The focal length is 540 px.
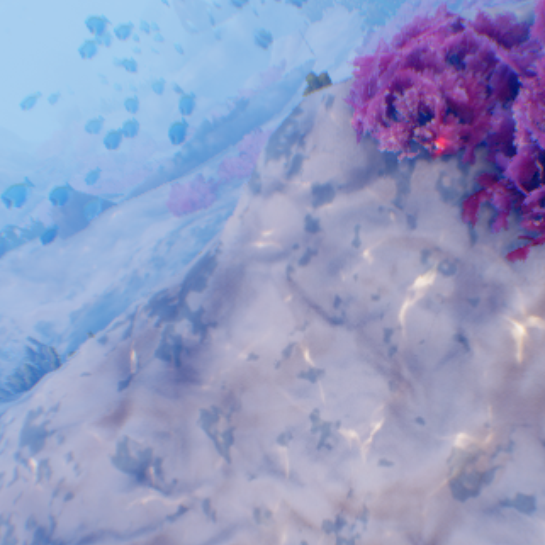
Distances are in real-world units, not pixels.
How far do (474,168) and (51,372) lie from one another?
5211 millimetres

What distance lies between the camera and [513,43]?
4906mm

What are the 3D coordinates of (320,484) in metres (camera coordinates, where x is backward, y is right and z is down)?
(-4.49, 0.41, 1.86)

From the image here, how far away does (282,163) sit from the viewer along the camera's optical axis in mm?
5718

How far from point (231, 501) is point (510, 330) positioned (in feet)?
9.64

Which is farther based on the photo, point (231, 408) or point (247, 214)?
point (247, 214)

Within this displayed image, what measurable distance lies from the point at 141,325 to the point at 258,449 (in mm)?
2165

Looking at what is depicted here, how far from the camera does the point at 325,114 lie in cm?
563

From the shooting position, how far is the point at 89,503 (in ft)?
17.2

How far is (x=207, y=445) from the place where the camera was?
202 inches

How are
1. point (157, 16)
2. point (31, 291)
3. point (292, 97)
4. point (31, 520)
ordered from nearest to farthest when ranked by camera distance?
point (31, 520)
point (31, 291)
point (292, 97)
point (157, 16)

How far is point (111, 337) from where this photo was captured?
6.51 meters

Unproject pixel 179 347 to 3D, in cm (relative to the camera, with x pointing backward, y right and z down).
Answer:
(-556, -90, 79)

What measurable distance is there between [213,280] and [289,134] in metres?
1.65

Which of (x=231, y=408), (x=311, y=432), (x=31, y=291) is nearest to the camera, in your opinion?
(x=311, y=432)

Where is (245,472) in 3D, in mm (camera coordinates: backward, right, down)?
(-4854, -249, 1863)

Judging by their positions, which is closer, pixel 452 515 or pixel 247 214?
pixel 452 515

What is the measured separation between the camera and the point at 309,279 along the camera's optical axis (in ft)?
17.0

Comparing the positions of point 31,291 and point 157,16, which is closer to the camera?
point 31,291

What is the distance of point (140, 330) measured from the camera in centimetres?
625

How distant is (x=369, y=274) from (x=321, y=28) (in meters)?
19.6

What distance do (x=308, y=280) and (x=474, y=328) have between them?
1602mm

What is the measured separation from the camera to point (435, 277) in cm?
474
